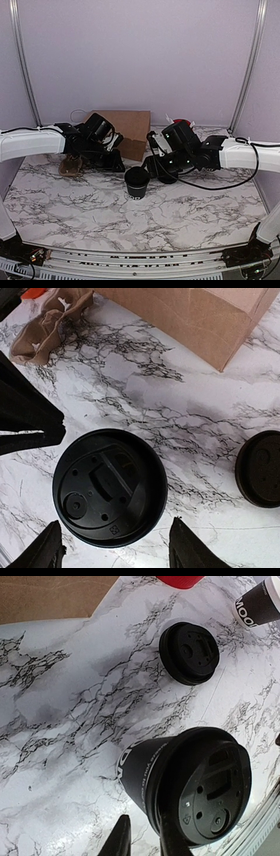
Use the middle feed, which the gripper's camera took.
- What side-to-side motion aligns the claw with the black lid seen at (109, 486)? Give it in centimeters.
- 0.3 cm to the left
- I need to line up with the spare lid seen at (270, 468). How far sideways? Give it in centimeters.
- 16.8 cm to the right
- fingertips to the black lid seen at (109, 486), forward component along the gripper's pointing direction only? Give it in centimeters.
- 4.0 cm
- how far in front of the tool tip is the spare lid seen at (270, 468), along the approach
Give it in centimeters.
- 7.2 cm
